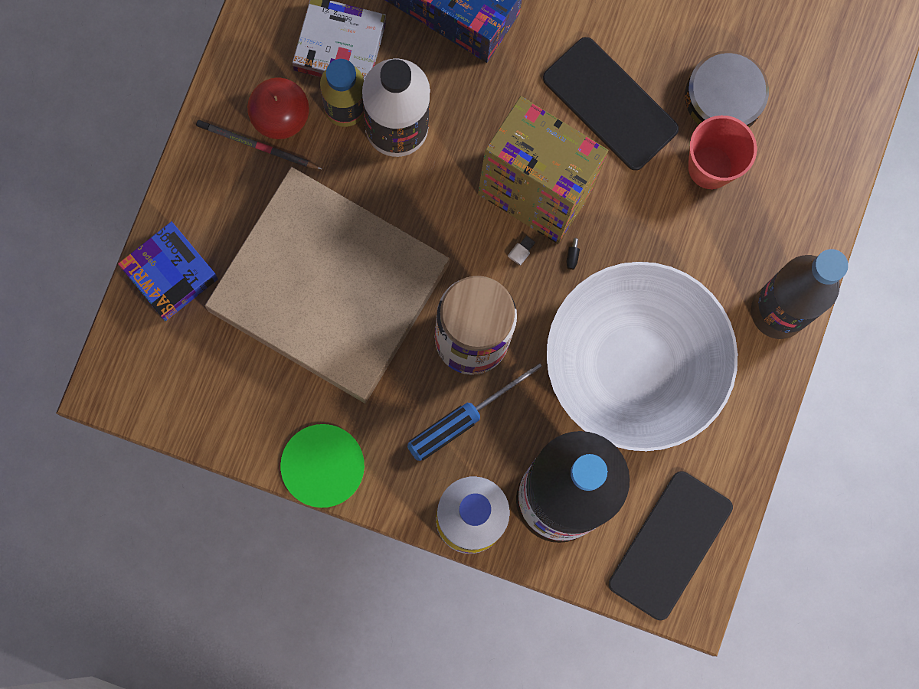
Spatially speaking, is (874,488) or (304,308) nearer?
(304,308)

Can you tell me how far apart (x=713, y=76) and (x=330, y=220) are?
1.413ft

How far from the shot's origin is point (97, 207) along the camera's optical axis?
9.104 ft

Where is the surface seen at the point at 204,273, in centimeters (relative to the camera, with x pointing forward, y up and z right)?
(179.6, 7.3, -26.1)

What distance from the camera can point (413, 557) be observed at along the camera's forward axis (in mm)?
2699

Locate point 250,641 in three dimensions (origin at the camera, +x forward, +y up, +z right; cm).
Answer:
(267.1, -45.3, -31.8)

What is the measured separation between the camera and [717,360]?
179.3 centimetres

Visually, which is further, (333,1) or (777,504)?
(777,504)

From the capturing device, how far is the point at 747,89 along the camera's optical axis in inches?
72.51

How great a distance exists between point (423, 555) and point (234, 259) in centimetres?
101.1

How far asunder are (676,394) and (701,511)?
123mm

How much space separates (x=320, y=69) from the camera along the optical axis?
72.44 inches

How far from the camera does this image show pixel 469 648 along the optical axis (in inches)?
105.45

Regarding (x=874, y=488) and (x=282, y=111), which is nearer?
(x=282, y=111)

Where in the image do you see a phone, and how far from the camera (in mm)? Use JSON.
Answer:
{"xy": [670, 546], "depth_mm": 1787}

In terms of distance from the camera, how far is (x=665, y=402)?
181.3cm

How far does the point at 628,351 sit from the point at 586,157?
0.242 metres

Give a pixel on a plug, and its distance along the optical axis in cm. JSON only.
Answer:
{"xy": [573, 255], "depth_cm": 183.0}

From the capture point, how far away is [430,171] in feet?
6.079
